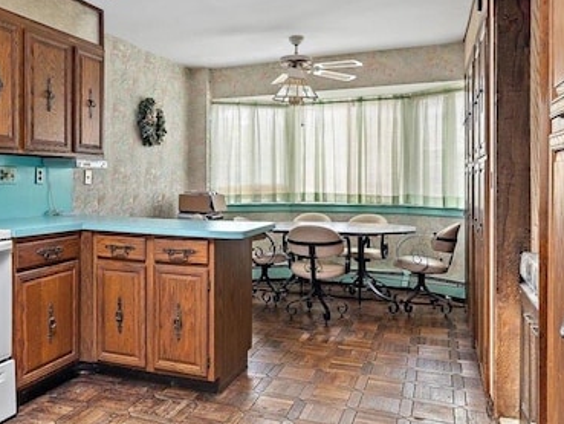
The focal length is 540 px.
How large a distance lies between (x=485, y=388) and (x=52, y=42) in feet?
10.4

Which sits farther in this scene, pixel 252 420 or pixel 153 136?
pixel 153 136

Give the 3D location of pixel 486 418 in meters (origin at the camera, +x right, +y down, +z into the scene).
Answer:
(0.96, 0.98, 2.84)

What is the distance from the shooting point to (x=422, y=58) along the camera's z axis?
5347 millimetres

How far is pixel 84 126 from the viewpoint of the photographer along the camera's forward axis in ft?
11.6

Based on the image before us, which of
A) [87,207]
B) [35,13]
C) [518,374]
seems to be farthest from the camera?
[87,207]

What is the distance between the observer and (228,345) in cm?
308

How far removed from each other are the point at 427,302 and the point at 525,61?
312cm

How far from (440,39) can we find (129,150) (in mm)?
3030

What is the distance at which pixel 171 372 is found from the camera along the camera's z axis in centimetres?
299

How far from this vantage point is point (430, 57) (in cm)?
533

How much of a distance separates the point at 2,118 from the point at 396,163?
13.9ft

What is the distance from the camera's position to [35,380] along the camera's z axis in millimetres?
2751

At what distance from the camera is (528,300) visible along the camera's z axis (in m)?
2.16

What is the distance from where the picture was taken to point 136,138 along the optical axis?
5.04 m

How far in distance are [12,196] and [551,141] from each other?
10.2ft

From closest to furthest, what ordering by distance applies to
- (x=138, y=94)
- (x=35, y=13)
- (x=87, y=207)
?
(x=35, y=13) → (x=87, y=207) → (x=138, y=94)

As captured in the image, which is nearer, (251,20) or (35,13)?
(35,13)

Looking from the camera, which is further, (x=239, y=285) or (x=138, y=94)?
(x=138, y=94)

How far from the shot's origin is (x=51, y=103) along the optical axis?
3180 mm

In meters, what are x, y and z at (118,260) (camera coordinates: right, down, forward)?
(-0.94, 0.28, 3.03)

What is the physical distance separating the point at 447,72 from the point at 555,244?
178 inches

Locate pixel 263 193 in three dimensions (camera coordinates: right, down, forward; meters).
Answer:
(-0.23, -0.22, 6.43)
